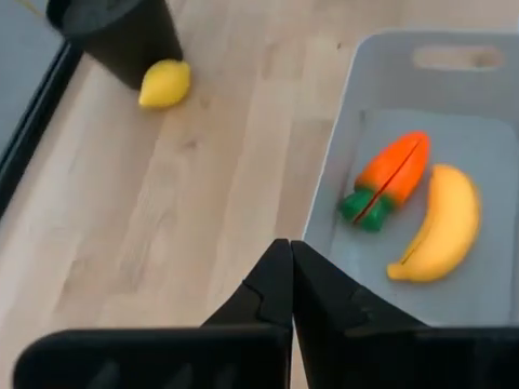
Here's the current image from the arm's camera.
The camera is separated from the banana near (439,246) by 22.9 cm.
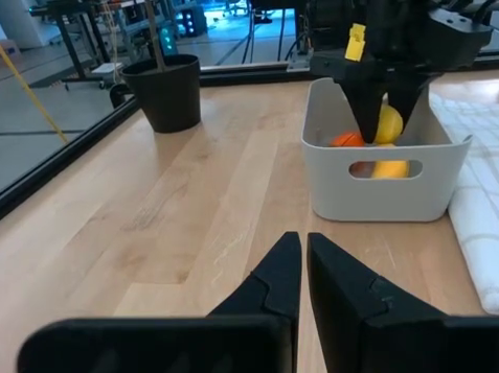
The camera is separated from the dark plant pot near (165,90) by 49.2 cm.
